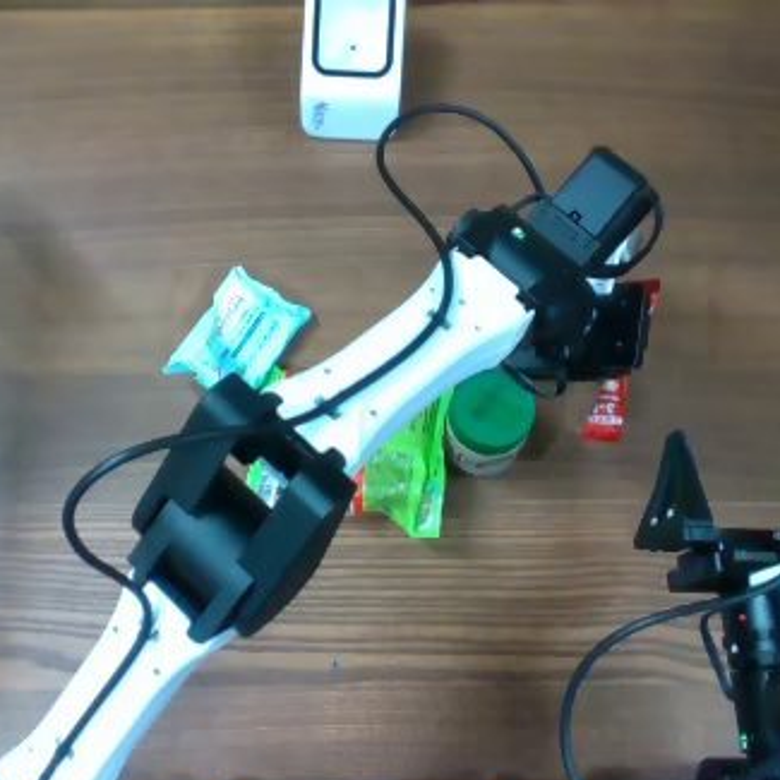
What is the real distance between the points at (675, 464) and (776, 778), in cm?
20.0
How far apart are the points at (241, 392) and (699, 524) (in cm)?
30.8
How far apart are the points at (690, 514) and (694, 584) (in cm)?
5.9
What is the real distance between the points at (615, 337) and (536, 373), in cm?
7.1
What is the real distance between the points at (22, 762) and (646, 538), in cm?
41.9
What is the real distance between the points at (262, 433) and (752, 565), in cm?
32.2
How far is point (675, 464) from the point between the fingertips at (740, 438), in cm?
6.0
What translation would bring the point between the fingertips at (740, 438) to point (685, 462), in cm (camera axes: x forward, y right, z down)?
-3.3, -4.8, 1.5
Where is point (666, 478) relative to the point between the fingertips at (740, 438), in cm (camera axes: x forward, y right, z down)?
-1.2, -5.4, 2.7
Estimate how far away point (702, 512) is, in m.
0.679
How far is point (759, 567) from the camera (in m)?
0.673
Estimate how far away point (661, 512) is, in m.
0.728
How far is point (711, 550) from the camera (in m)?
0.675
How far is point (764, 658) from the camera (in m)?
0.666
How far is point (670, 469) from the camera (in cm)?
72.8
